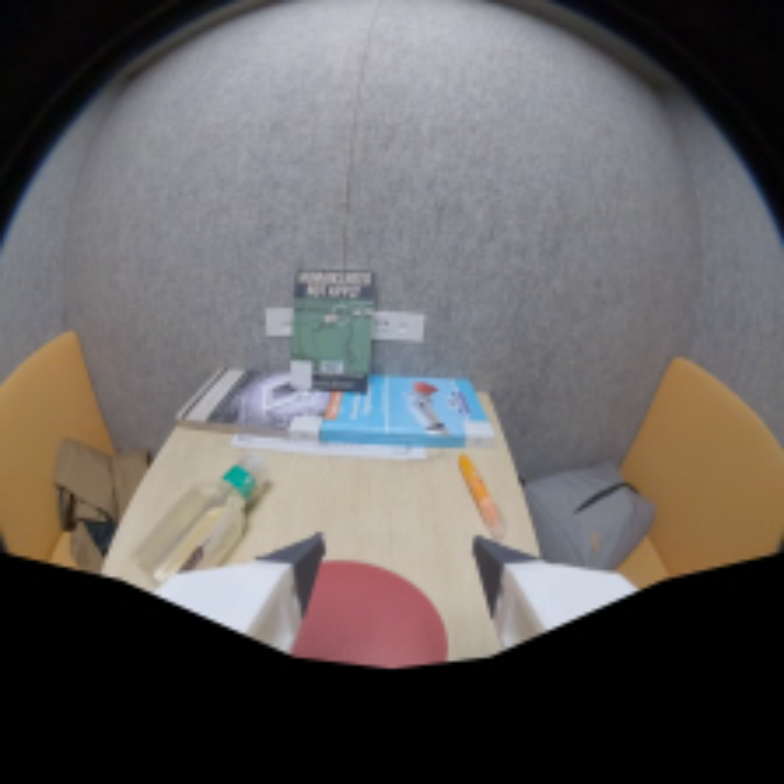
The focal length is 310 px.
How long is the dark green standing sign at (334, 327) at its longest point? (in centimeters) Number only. 20.5
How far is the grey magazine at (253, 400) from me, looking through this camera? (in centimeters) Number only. 48.1
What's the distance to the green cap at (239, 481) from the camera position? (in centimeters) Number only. 28.7
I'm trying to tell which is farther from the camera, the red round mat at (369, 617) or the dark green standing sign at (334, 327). dark green standing sign
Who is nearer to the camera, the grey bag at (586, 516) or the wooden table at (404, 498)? wooden table
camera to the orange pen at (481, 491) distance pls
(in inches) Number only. 13.4
